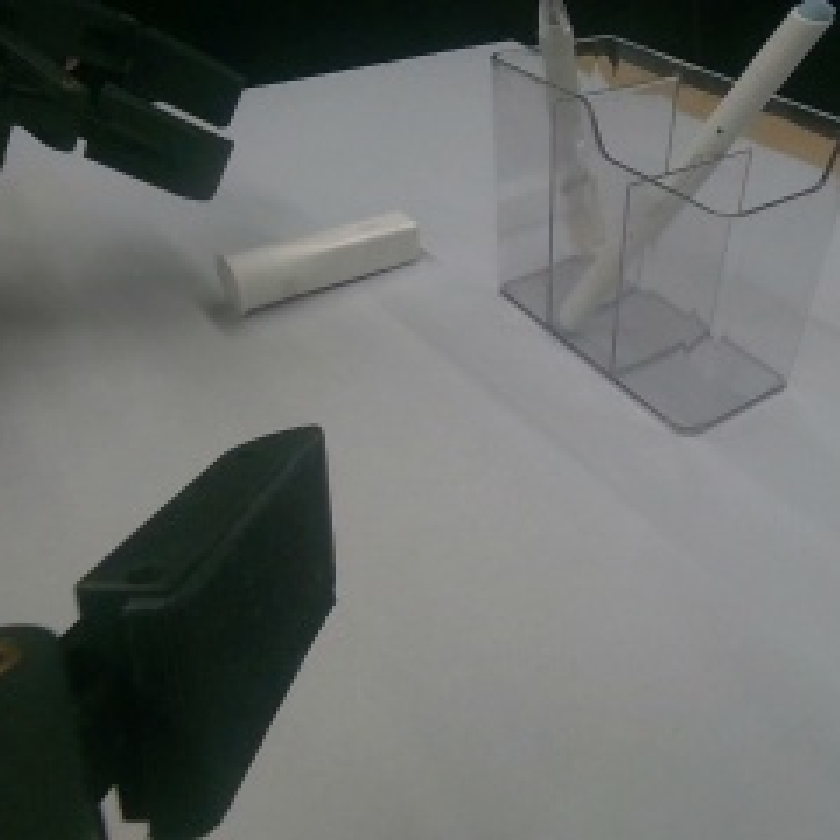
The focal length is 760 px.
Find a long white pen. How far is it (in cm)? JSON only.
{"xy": [750, 92], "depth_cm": 25.4}
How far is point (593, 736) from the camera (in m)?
0.188
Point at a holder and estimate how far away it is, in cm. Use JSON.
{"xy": [712, 232], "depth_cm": 22.4}
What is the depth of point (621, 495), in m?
0.252
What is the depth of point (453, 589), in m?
0.221
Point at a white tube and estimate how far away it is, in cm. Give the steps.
Location: (274, 271)
Edges: (225, 287), (419, 238)
Size in the image = √((419 - 225)² + (287 - 238)²) = 200 px
Actual size ≈ 9.1 cm
Distance = focal length × actual size / size in the image = 760 × 9.1 / 200 = 34.6 cm
